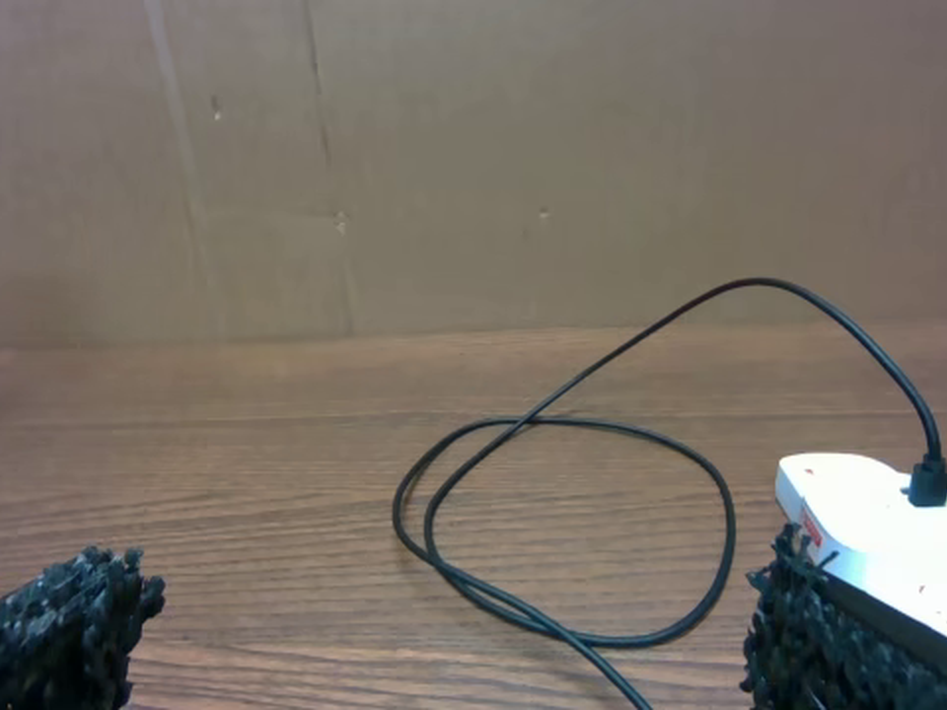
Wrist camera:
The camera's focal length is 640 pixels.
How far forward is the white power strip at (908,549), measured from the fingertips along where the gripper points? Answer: 139 mm
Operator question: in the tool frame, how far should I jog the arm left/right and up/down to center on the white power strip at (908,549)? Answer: 191 mm to the right; 116 mm down
